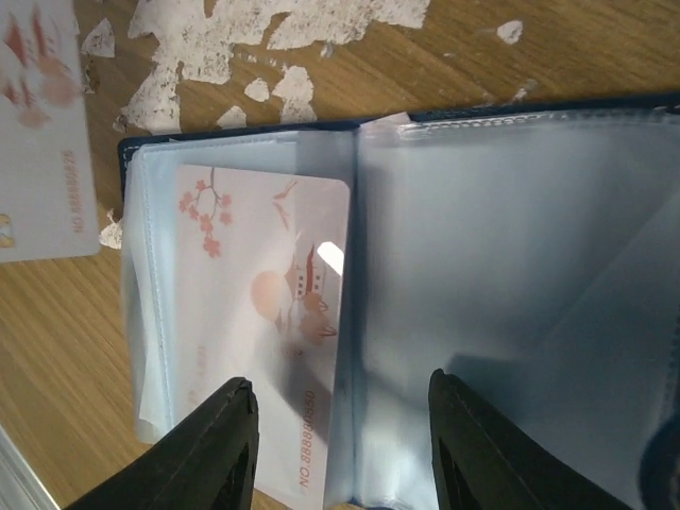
> Measure how far the outer card at [43, 159] sits above or below the gripper's centerline in the wrist view.
4.7 centimetres up in the wrist view.
> Should the hand be moved left or right to match up with the outer card at [43, 159]?
Left, no doubt.
> What is the distance that the fingertips are from the card holder at [510, 234]?
I estimate 5.2 centimetres.
> Is my end effector aligned on the sleeved card at [260, 319] inside 1 centimetre?
No
> If the hand keeps moving straight where it points, how far until the fingertips are level with the outer card at [43, 159]?
The outer card at [43, 159]: 3.8 centimetres.
> How far is the sleeved card at [260, 319] in front of your fingers, counting only the direction they point?
1.5 centimetres along the approach axis.
